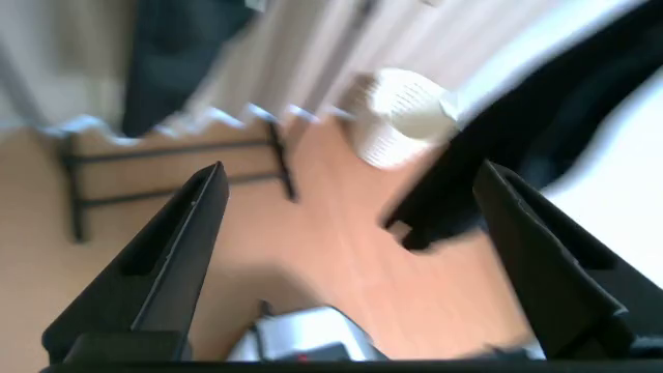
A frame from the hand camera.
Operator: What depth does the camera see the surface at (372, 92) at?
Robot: Depth: 1.417 m.
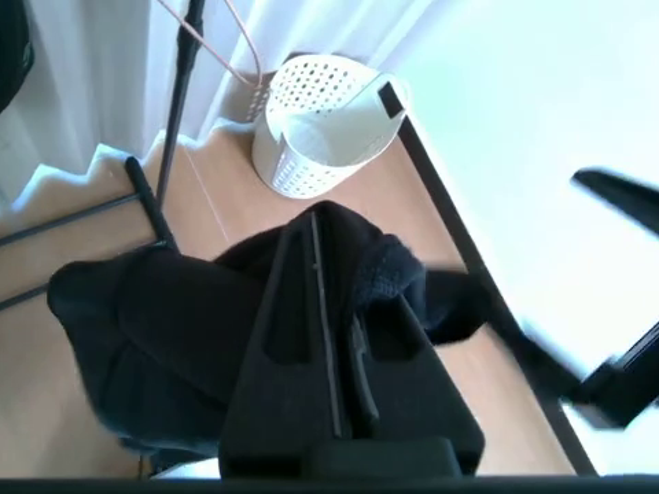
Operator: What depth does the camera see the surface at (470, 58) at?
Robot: Depth: 1.463 m.
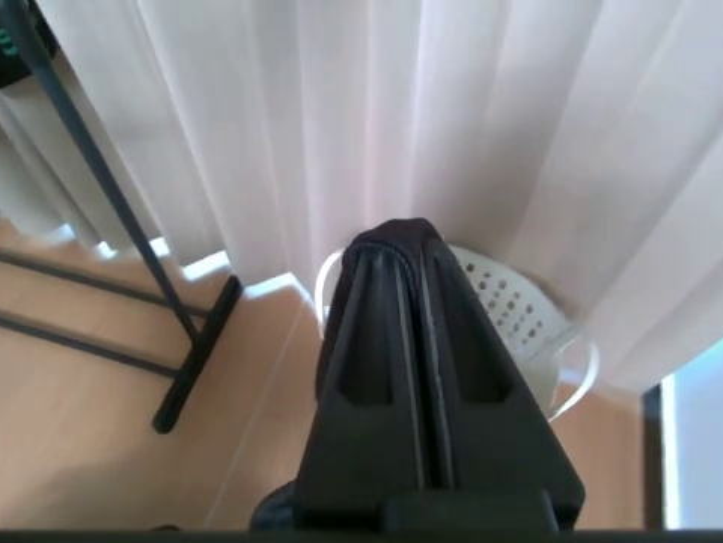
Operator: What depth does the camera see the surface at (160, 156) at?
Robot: Depth: 1.001 m.
